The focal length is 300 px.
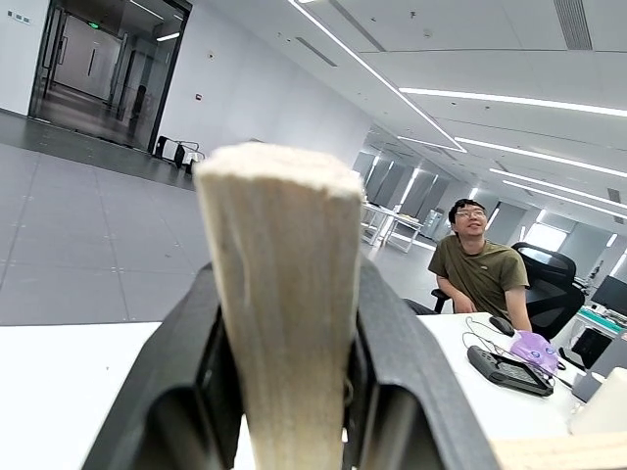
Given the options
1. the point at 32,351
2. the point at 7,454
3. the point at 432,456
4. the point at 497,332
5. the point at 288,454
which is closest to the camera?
the point at 432,456

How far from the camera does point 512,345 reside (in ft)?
2.957

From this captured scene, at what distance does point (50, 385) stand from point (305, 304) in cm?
39.8

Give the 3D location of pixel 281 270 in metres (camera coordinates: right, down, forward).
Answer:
(-0.005, 0.005, 0.055)

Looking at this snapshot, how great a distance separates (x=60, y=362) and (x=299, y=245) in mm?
425

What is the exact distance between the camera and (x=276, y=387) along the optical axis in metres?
0.063

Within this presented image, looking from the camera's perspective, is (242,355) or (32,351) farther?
(32,351)

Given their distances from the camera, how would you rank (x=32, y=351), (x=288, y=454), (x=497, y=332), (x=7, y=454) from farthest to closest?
(x=497, y=332) > (x=32, y=351) > (x=7, y=454) > (x=288, y=454)

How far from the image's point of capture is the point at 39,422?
275 mm

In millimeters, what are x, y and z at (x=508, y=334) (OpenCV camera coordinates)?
(661, 293, 989)

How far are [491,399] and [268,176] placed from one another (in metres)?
0.791

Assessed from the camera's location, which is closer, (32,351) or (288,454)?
(288,454)

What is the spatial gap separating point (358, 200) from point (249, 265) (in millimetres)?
23

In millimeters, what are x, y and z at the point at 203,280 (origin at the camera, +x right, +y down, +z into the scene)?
(-24, 8, 68)

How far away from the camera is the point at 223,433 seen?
6.1cm

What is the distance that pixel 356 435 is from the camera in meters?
0.062

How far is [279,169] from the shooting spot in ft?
0.174

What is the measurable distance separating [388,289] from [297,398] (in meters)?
0.031

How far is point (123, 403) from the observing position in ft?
0.171

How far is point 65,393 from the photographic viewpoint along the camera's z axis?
0.310 meters

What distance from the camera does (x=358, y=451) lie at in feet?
0.205

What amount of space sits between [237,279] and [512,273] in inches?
60.61

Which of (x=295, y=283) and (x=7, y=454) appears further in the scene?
(x=7, y=454)
